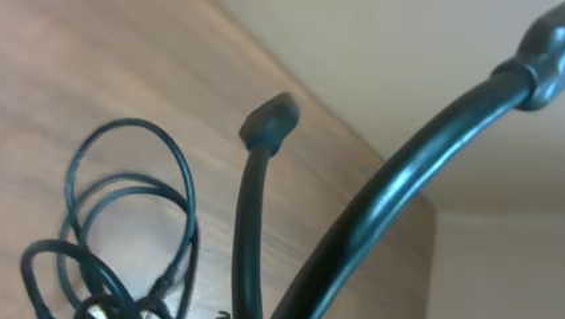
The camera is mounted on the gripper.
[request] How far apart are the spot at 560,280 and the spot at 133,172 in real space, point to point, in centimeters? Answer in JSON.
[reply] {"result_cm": 82.7}
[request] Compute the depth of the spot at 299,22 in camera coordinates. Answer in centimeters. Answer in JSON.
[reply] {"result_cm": 52.0}
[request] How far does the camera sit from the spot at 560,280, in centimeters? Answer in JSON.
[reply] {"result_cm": 84.0}
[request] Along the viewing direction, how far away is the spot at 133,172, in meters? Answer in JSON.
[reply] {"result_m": 0.410}
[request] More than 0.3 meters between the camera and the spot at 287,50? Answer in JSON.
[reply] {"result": true}
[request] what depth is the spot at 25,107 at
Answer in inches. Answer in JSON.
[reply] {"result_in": 13.3}
